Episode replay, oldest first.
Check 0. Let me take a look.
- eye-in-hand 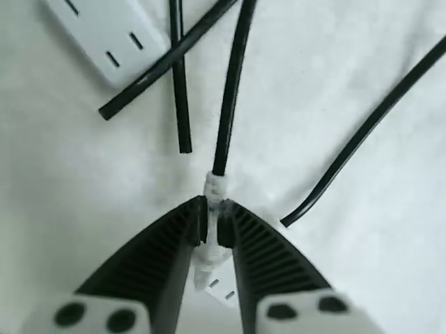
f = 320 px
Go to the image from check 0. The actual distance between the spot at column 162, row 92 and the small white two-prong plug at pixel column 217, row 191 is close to 5.5 centimetres.
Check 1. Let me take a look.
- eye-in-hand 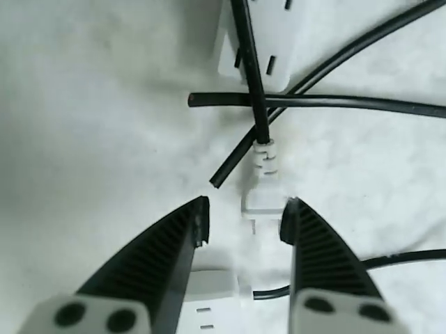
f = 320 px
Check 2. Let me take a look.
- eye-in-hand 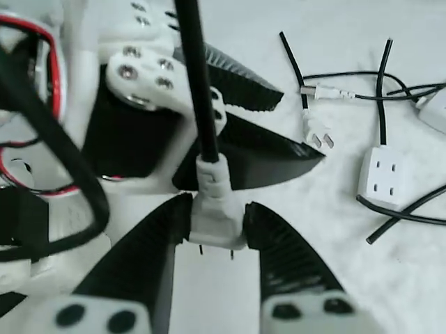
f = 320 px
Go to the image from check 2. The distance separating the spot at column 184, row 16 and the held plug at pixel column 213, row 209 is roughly 7.3 centimetres.
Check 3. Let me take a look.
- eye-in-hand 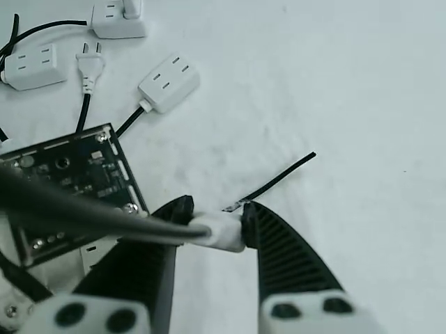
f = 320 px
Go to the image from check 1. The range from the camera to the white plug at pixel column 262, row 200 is 14.7 centimetres.
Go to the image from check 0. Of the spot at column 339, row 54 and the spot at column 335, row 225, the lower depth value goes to the spot at column 339, row 54.
